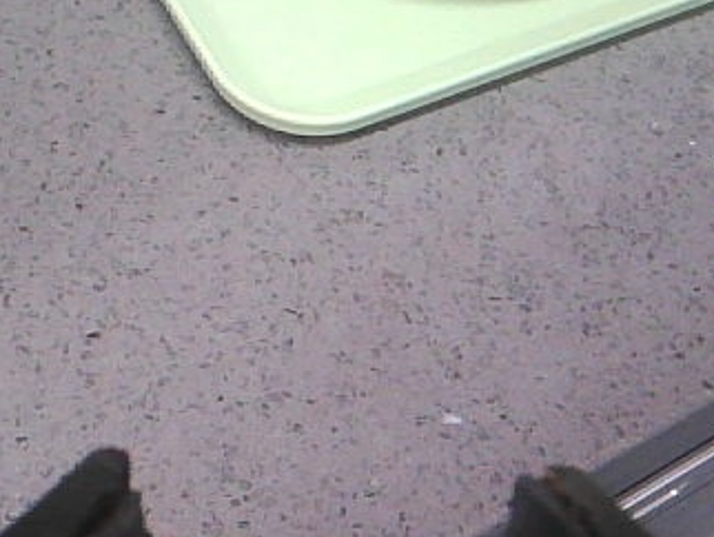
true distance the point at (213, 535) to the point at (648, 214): 174 mm
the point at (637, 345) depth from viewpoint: 325 mm
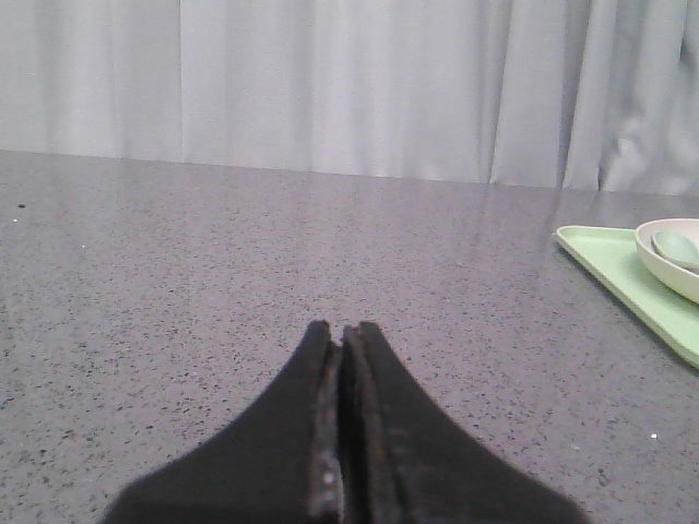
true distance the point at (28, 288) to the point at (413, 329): 263 mm
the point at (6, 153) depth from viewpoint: 743 mm
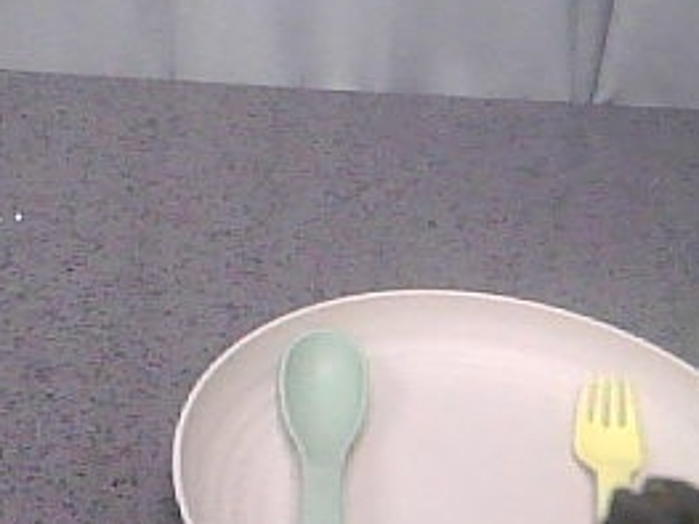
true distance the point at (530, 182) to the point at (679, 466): 249 mm
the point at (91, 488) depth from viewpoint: 482 mm
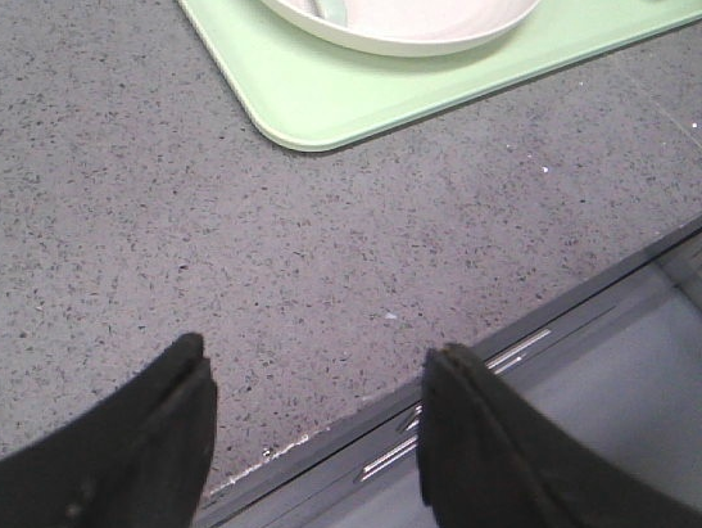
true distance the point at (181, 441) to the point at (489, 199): 281 mm
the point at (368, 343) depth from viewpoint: 296 mm
